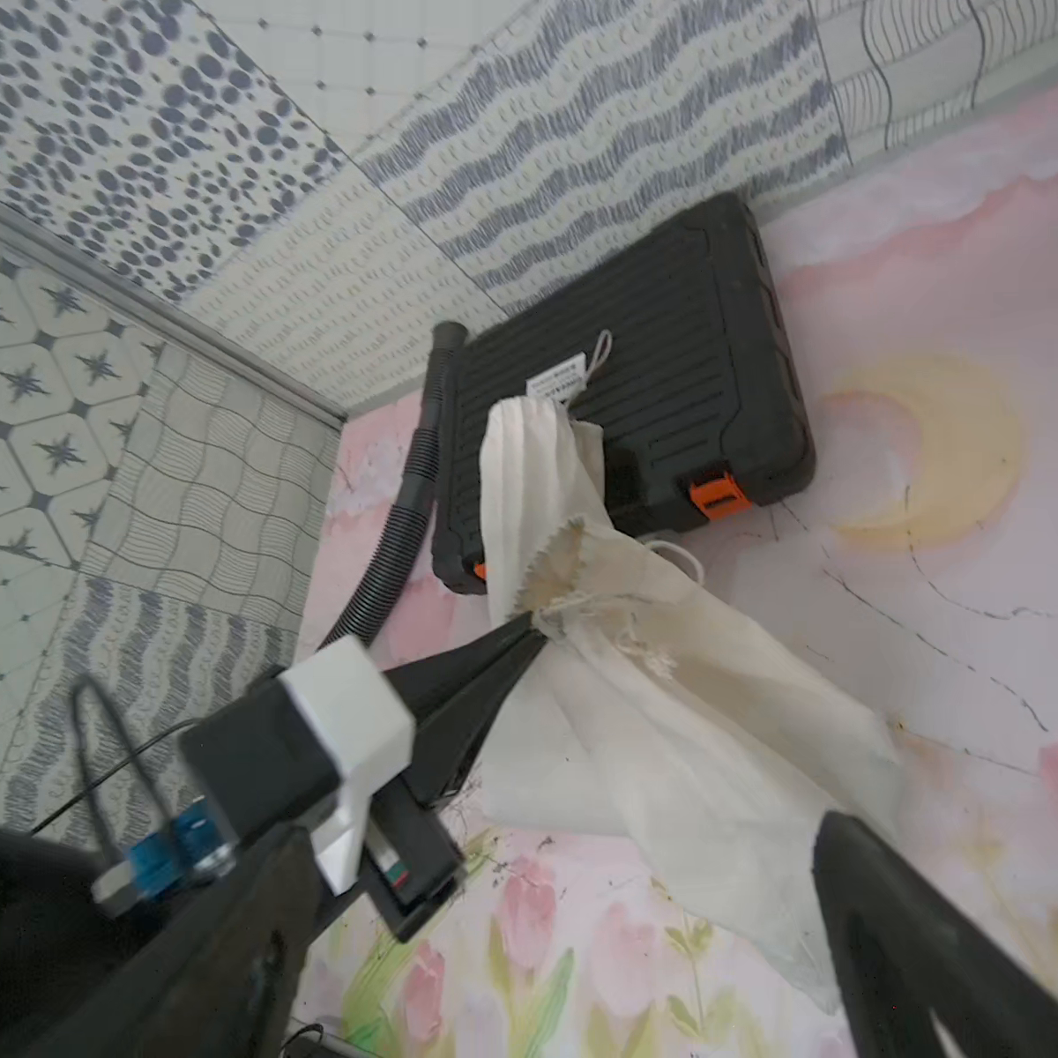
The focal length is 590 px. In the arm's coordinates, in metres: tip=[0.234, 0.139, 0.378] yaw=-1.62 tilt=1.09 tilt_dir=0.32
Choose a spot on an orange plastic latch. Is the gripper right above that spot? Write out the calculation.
Orange plastic latch: pixel (717, 497)
Going straight down, the gripper lands at: (910, 872)
Error right in the image ≈ -0.066 m
Error up in the image ≈ 0.238 m
Image right, in the arm's axes = (cos(yaw), sin(yaw)) = (cos(-1.62), sin(-1.62)) = (-0.049, -0.999)
Image up, in the arm's axes = (-sin(yaw), cos(yaw)) = (0.999, -0.049)
Move = error right × image right + error up × image up = -0.066 × (-0.049, -0.999) + 0.238 × (0.999, -0.049) = (0.241, 0.054) m
Goal = tip + move = (0.234, 0.139) + (0.241, 0.054) = (0.475, 0.193) m
Distance to move = √(0.241² + 0.054²) = 0.247 m
Lined up (within 0.02 m)? 0.247 ≥ 0.02, so no
